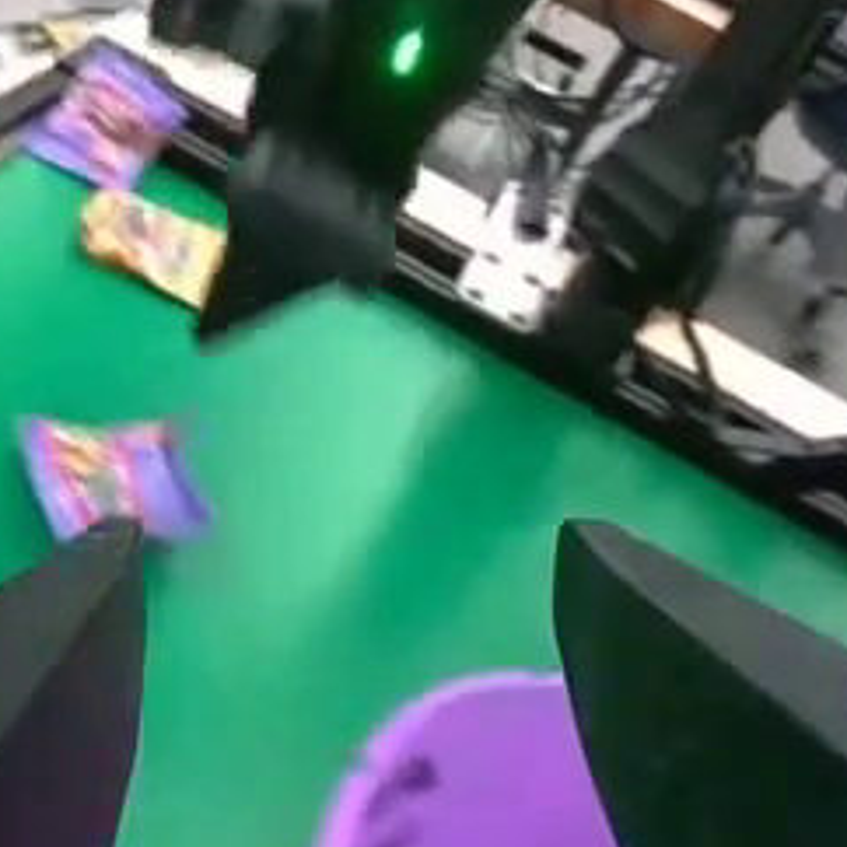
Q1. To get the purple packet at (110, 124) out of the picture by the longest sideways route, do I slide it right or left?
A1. right

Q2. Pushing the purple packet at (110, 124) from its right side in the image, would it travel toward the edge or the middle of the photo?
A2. the edge

